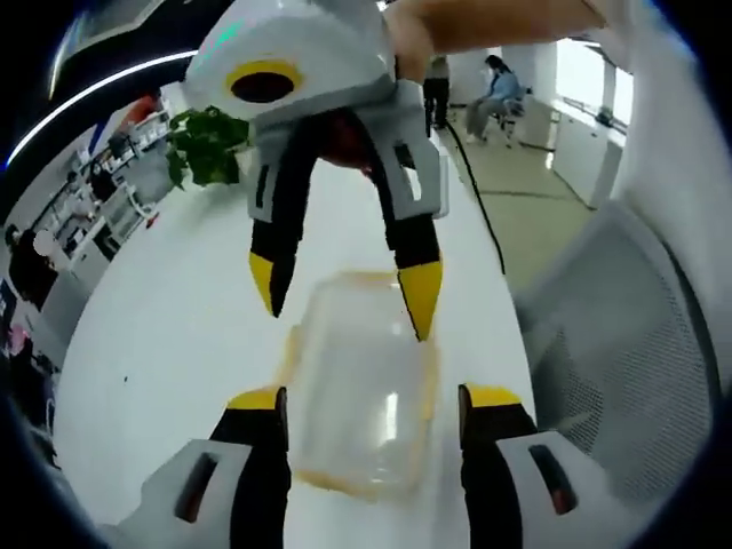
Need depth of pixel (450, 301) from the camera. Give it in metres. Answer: Depth: 0.277 metres.
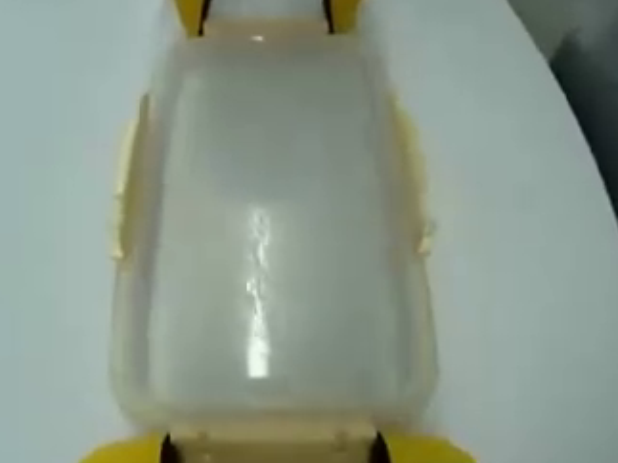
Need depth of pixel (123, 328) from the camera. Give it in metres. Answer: Depth: 0.133 metres.
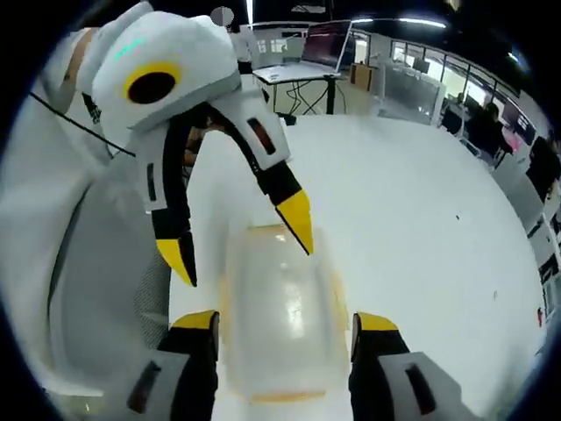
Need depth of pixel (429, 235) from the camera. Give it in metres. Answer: Depth: 0.262 metres.
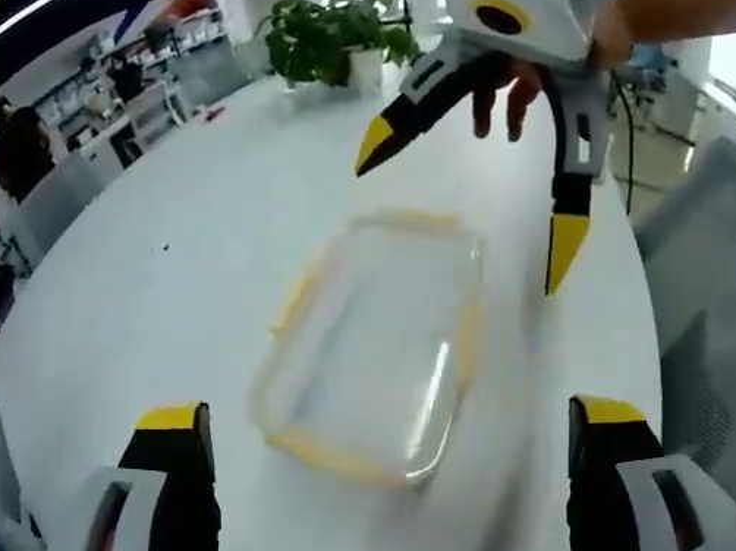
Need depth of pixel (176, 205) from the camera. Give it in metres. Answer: Depth: 0.462 metres.
